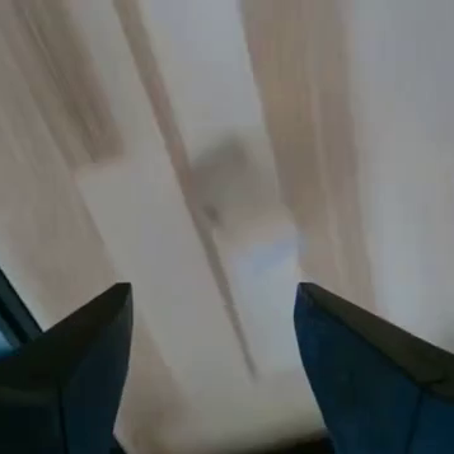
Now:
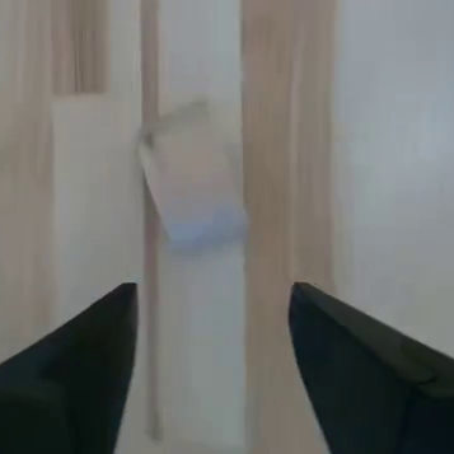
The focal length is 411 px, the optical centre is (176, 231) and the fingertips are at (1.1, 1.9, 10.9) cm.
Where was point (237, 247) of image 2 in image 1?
[293, 258]
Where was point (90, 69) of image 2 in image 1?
[101, 137]
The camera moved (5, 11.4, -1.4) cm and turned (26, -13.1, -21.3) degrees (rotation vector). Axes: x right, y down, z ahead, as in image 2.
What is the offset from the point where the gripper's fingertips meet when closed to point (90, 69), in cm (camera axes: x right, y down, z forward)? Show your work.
Match in image 1: (101, 137)
Lens distortion: small
Corrected for the turn = (101, 137) rotated by (-26, 13.1, 21.3) degrees = (199, 320)
Disparity in y = 320 − 69 = 251 px
Pixels from centre = 320 − 231 = 89 px
Depth = (focal length × move down − pixels from centre × move ahead) ÷ disparity = (411 × 11.4 − 89 × (-1.4)) ÷ 251 = (4685.4 − (-124.6)) ÷ 251 = 4810 ÷ 251 = 19.2 cm
Right of the camera = (x − centre x) × depth ÷ focal length = (90 − 176) × 19.2 ÷ 411 = -4.0 cm
Down from the camera = (y − centre y) × depth ÷ focal length = (69 − 231) × 19.2 ÷ 411 = -7.6 cm
Offset = (right, down, depth) − fingertips = (-4.0, -7.6, 19.2) − (1.1, 1.9, 10.9) = (-5.1, -9.5, 8.3) cm
Would closing now pinch that exact spot? no
